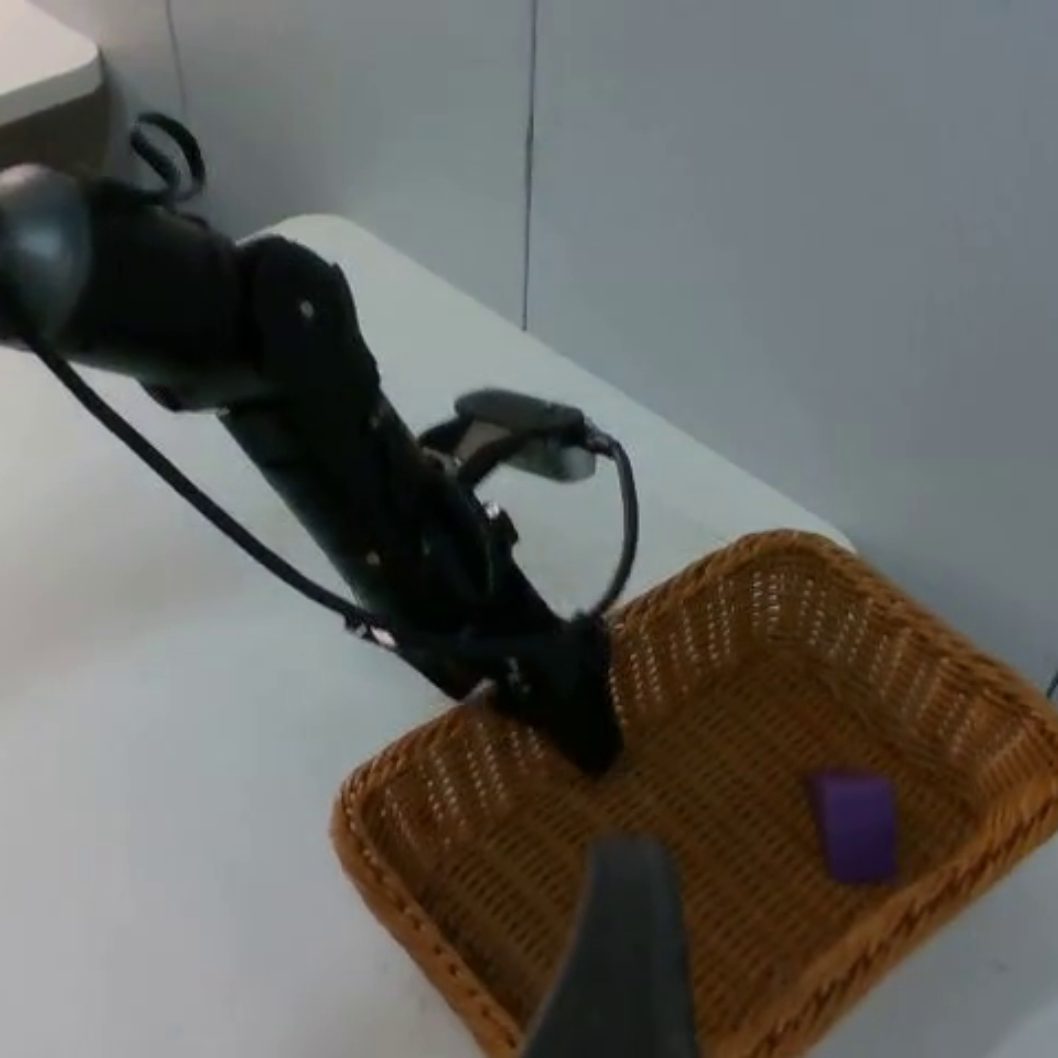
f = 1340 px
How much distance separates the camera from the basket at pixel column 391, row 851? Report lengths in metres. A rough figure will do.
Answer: 0.59
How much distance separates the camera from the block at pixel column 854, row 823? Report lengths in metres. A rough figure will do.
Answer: 0.61
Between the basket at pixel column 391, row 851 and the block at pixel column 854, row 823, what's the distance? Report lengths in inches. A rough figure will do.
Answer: 8
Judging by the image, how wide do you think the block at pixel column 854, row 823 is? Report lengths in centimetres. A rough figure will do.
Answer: 4
